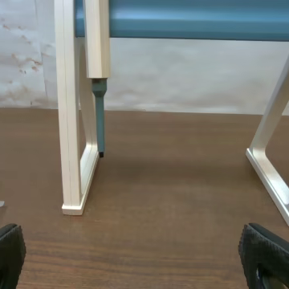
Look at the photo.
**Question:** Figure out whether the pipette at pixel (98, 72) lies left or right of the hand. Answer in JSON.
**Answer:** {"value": "left"}

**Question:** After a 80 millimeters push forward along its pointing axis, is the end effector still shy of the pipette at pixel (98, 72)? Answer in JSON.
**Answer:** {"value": true}

